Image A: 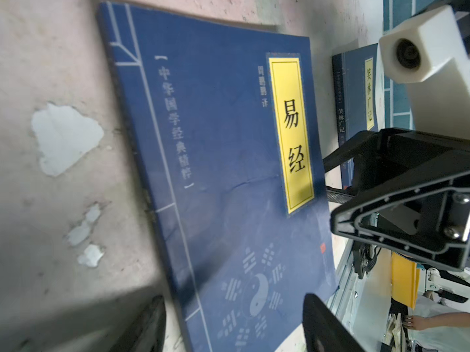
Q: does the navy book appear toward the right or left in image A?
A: right
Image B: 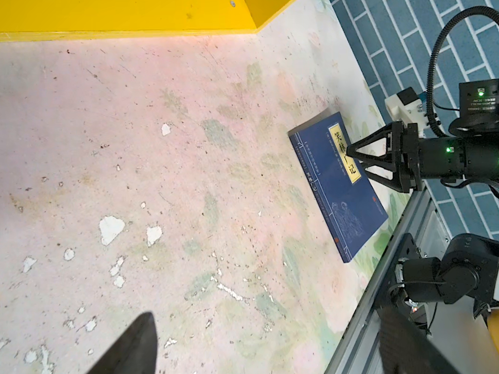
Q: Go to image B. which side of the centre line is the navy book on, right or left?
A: right
